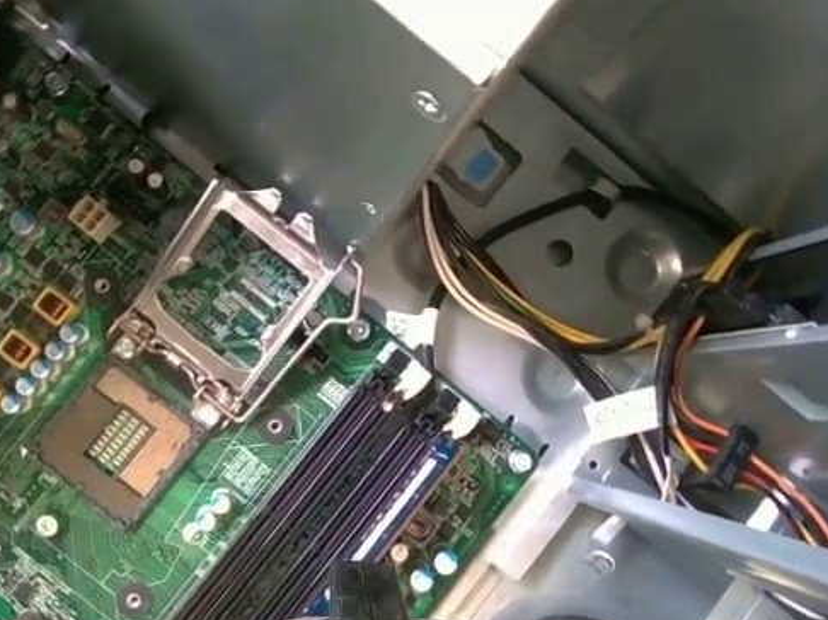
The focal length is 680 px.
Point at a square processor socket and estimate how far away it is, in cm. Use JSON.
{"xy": [120, 440], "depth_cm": 22.4}
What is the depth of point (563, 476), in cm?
24.0
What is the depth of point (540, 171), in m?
0.246
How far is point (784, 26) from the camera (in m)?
0.160
